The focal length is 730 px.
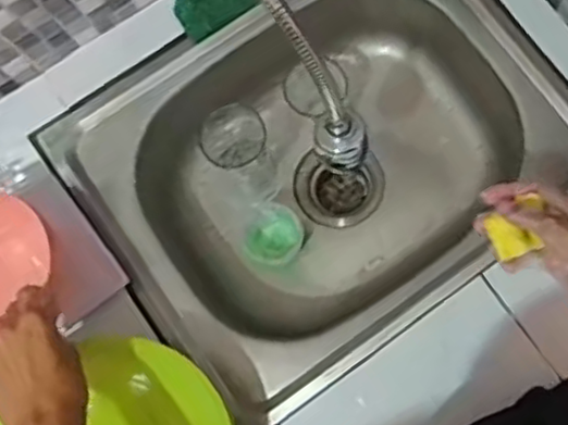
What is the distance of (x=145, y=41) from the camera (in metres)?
0.811

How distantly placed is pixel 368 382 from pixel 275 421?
10.3 centimetres

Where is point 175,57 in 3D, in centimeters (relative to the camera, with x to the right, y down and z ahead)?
(-11.5, -17.2, 80.8)

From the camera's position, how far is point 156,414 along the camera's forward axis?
68.2 centimetres

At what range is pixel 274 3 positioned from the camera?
0.484 metres

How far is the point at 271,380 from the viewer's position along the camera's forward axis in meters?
0.742

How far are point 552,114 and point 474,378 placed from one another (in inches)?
11.44

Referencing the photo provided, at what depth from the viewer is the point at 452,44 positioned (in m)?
0.809

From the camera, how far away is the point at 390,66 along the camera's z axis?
0.909 m

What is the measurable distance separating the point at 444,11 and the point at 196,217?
1.228ft

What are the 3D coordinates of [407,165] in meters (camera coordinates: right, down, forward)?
(0.160, -0.060, 0.910)

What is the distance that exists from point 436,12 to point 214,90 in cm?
28.9

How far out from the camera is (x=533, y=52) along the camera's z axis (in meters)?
0.753

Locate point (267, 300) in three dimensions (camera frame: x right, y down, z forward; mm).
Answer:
(-16, 103, 878)

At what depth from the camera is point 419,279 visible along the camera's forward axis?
0.752 meters

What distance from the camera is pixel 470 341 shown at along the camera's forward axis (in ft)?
2.415
